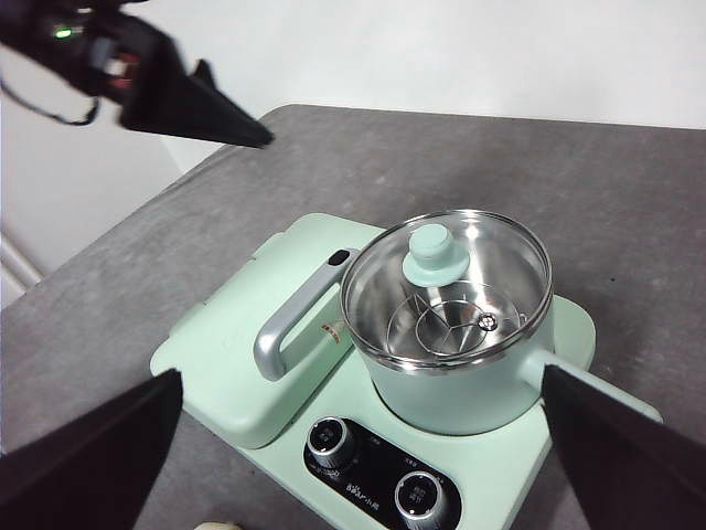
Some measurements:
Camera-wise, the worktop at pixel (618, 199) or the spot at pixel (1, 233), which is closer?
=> the worktop at pixel (618, 199)
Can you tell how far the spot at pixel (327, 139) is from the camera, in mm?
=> 923 millimeters
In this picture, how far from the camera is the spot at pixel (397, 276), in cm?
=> 40.3 centimeters
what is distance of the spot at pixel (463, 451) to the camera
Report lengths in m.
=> 0.362 meters
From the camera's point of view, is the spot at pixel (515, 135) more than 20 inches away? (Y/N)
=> Y
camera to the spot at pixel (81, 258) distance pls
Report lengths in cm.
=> 84.6 centimeters
